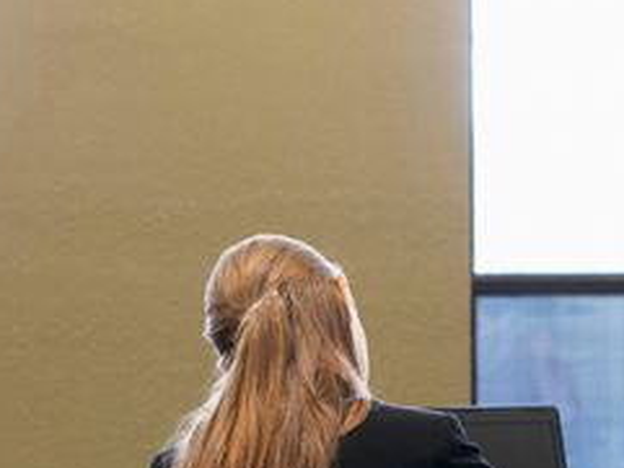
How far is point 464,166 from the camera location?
4.82 meters

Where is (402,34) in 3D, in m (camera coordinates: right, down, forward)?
(0.23, -0.51, 4.83)

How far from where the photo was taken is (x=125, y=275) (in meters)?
4.78

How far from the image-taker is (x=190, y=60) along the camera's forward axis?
15.8ft

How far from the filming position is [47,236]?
478 centimetres

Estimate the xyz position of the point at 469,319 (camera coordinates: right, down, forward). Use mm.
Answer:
(401, 217, 4803)

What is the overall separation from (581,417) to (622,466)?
0.17 meters

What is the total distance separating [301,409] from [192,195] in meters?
2.48

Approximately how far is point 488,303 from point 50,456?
3.93 feet

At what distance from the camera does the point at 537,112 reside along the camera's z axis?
198 inches

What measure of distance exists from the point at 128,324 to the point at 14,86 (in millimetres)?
663

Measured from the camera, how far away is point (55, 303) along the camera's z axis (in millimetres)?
4765

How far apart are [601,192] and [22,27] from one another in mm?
1571

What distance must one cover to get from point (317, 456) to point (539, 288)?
2717mm

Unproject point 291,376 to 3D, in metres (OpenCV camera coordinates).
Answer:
(-0.03, 0.18, 2.39)

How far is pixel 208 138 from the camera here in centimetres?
482

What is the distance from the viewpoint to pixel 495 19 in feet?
16.6

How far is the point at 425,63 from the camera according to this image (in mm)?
4825
